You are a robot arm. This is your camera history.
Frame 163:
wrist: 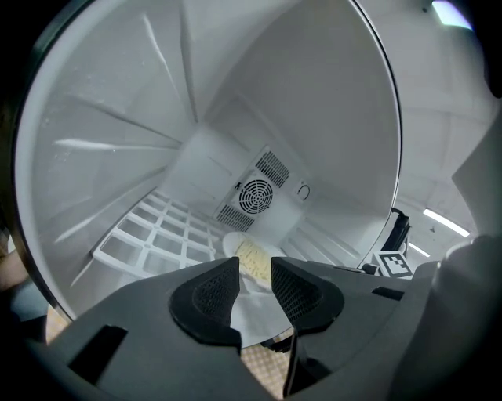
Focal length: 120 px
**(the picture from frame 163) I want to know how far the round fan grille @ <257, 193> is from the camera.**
The depth of the round fan grille @ <257, 193> is 25.3 cm.

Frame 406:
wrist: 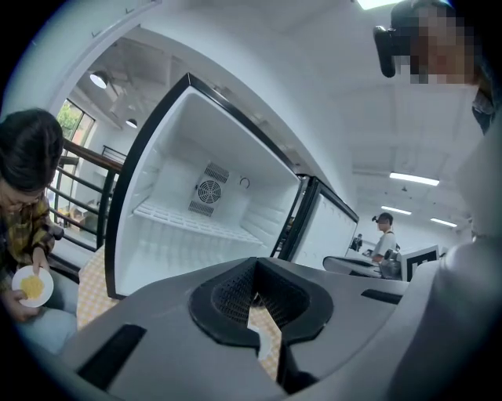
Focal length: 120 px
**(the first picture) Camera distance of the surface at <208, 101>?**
The scene depth at the surface at <208, 101> is 11.7 cm.

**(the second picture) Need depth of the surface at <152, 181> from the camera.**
The distance from the camera to the surface at <152, 181> comes out to 24.7 cm.

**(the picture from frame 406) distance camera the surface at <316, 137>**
Relative to the camera, the surface at <316, 137> sits at a depth of 175.5 cm.

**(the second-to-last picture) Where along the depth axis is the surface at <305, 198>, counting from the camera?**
The surface at <305, 198> sits 33.2 cm from the camera.

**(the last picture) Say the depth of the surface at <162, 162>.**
From where the picture was taken, the surface at <162, 162> is about 26.8 cm away.

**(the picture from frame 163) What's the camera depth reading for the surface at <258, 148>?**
From the look of it, the surface at <258, 148> is 22.8 cm from the camera.

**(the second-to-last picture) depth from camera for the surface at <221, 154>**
The z-distance from the camera to the surface at <221, 154> is 20.6 cm.

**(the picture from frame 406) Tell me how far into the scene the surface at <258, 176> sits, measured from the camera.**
The camera sees the surface at <258, 176> at a depth of 45.8 cm.

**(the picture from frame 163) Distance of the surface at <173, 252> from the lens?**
The camera is separated from the surface at <173, 252> by 9.8 cm.

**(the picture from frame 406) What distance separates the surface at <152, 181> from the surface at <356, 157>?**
Going straight from the surface at <152, 181> to the surface at <356, 157> covers 439.1 cm.

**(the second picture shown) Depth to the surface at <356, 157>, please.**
Seen from the camera, the surface at <356, 157> lies at a depth of 280.7 cm.

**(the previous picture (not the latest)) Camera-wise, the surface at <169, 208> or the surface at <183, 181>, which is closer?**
Checking the surface at <169, 208> against the surface at <183, 181>, the one with less depth is the surface at <169, 208>.

